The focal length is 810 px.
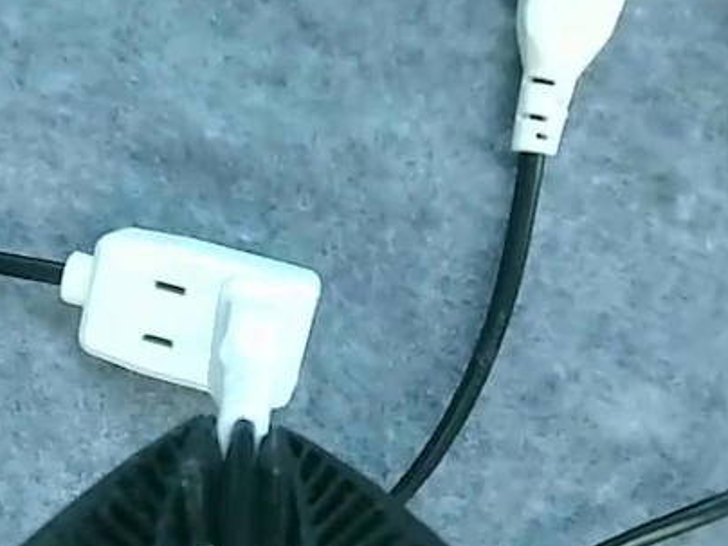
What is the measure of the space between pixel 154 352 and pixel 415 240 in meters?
0.064

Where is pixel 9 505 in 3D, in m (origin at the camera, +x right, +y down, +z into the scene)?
(-0.090, 0.059, 0.200)

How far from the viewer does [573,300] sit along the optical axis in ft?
0.614

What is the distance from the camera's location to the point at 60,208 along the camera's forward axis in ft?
0.620

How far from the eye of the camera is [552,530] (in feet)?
0.644

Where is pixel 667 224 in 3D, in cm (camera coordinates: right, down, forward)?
(6.6, -1.0, 18.4)

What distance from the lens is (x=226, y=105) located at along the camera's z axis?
7.27 inches

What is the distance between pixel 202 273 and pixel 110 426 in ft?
0.176

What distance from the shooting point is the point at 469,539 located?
19.7cm

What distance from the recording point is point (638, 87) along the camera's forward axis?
18.0 cm

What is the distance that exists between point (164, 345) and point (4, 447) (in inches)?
2.36

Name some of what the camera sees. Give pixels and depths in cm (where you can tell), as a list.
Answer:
- white outlet socket (148,309): 17.3 cm
- white two-prong plug (262,339)

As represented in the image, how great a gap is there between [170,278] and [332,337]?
42mm

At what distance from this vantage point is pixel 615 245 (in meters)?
0.185

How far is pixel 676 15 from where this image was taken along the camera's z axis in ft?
0.583
